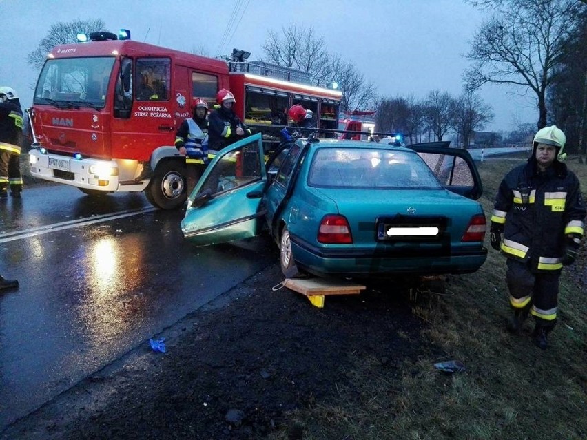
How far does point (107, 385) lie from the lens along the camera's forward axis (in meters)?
2.90

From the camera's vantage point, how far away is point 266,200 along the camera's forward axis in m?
5.52

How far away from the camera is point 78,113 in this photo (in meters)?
7.74

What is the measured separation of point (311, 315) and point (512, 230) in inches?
72.8

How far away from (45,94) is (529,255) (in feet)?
27.1

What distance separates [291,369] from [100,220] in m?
5.25

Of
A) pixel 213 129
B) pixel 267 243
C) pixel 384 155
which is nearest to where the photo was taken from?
pixel 384 155

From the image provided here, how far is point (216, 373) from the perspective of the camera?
304 cm

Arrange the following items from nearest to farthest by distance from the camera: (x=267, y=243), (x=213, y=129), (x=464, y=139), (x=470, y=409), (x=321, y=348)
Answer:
(x=470, y=409) < (x=321, y=348) < (x=267, y=243) < (x=213, y=129) < (x=464, y=139)

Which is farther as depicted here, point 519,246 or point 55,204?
point 55,204

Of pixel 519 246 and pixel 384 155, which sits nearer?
pixel 519 246

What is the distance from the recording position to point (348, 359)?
3.32 m

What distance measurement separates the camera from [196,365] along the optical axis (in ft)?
10.2

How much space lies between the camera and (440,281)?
4473 mm

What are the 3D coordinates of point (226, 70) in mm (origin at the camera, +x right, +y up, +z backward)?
(-1333, 2968, -9391)

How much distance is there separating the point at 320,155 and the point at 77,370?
284 cm

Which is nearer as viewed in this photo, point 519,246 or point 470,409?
point 470,409

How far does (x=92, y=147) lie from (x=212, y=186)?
3039 mm

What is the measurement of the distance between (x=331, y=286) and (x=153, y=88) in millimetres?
5511

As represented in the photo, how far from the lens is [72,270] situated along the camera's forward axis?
16.6ft

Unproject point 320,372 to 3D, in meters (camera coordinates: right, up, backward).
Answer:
(0.18, -1.01, -3.15)

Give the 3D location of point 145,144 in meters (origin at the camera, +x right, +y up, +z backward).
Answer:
(-2.47, 1.26, -7.92)

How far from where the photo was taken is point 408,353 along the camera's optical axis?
11.5 ft
